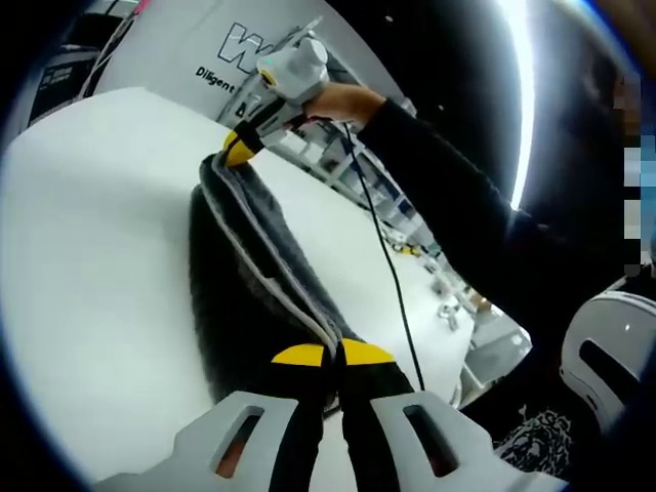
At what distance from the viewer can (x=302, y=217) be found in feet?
1.81

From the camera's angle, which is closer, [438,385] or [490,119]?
[438,385]

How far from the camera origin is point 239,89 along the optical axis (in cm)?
184.6

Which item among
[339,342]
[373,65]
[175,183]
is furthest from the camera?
[373,65]

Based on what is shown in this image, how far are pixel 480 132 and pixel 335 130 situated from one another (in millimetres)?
2216

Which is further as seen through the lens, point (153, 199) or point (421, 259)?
point (421, 259)

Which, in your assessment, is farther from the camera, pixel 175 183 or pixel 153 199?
pixel 175 183

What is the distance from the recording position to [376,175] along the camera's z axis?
3.81 meters

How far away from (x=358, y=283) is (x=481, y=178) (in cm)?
32.4

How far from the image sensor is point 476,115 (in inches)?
83.13

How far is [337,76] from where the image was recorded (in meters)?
2.07

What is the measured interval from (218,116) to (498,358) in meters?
3.26

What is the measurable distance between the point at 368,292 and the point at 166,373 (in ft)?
1.37

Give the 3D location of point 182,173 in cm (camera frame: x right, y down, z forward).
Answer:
(-25.9, -12.5, 29.9)

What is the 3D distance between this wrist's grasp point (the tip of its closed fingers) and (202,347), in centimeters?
10.5

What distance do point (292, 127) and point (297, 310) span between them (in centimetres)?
24.3

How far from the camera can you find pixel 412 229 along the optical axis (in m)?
4.83

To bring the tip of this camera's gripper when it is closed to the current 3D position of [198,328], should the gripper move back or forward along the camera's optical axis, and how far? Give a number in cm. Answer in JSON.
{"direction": "forward", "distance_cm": 2.3}

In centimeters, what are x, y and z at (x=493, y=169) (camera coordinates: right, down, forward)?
(285.5, -134.1, 290.0)

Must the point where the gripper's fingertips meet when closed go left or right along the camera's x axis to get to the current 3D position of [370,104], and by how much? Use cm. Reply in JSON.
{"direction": "right", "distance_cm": 5.3}

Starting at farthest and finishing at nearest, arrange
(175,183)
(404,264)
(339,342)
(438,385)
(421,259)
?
(421,259), (404,264), (438,385), (175,183), (339,342)

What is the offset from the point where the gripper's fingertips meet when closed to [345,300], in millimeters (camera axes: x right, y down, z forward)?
(27, 45, 244)

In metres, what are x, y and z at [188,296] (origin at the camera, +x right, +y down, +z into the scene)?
(-0.130, 0.046, 0.163)

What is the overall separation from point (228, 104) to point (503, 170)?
415.1 centimetres

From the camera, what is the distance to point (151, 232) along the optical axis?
0.17 metres

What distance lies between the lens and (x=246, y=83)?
169.1 cm

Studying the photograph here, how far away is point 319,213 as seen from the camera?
0.69 m
